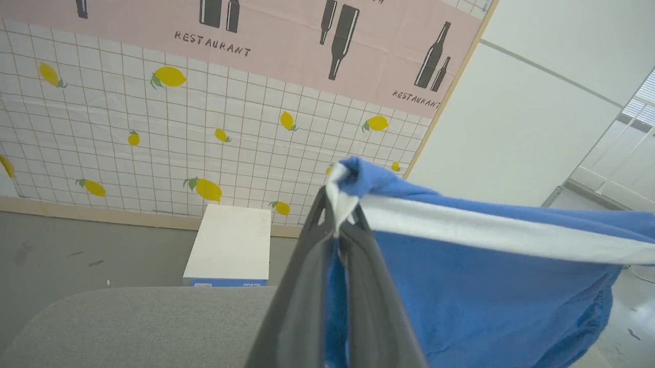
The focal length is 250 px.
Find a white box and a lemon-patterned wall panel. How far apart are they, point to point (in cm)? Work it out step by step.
White box: at (231, 246), depth ≈ 76.9 cm
Lemon-patterned wall panel: at (153, 143), depth ≈ 72.4 cm
Gap in the image plane ≈ 37.3 cm
Depth gap = 76.9 − 72.4 = 4.5 cm
Total distance = √(gap in the image plane² + depth gap²) = √(37.3² + 4.5²) = 37.6 cm
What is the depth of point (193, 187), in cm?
83.4
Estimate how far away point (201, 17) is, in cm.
57.7
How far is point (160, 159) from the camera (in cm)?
75.6
